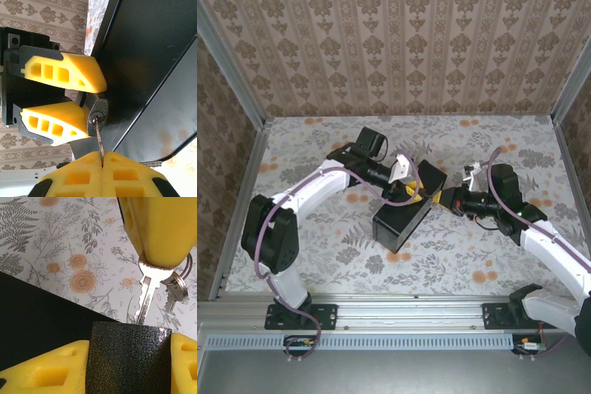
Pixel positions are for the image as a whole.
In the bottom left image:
tcp to the key located at (147, 291) along the approach axis, how far -> I'd say 15 millimeters.
my fingertips and the padlock located at (129, 360): how far apart? -> About 10 millimeters.
In the gripper frame, how far must I translate up or down so I'm aligned with the key located at (147, 291)? -> 18 millimeters up relative to the gripper axis.
How much left-right adjustment before the fingers are lined up with the key located at (147, 291)? -> Should be 9 millimeters to the right.
